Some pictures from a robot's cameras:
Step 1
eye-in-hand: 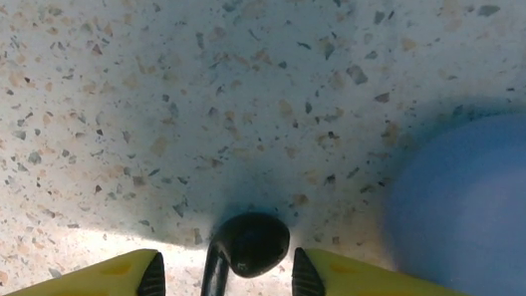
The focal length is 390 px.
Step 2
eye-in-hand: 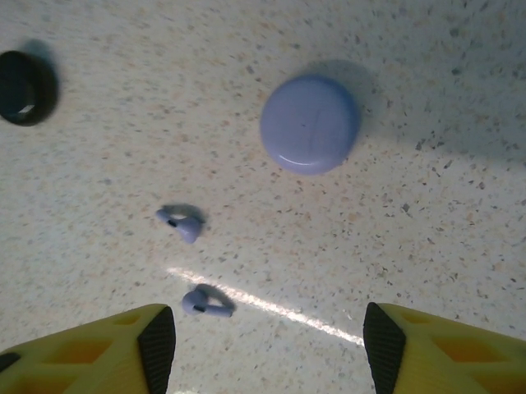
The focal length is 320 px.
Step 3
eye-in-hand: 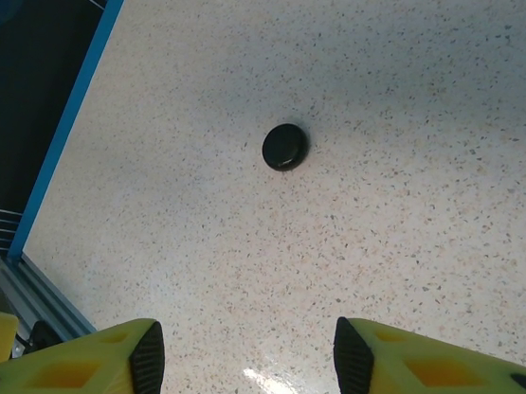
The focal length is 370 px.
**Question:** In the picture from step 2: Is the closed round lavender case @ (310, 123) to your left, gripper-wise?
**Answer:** no

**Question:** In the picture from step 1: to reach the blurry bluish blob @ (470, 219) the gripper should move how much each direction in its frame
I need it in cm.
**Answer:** That's 4.7 centimetres right, 2.2 centimetres up and 0.8 centimetres back.

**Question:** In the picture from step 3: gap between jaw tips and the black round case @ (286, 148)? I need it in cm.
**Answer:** Roughly 29.1 centimetres.

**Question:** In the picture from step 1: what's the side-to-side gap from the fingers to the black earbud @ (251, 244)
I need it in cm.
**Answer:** Maybe 0.5 centimetres right.

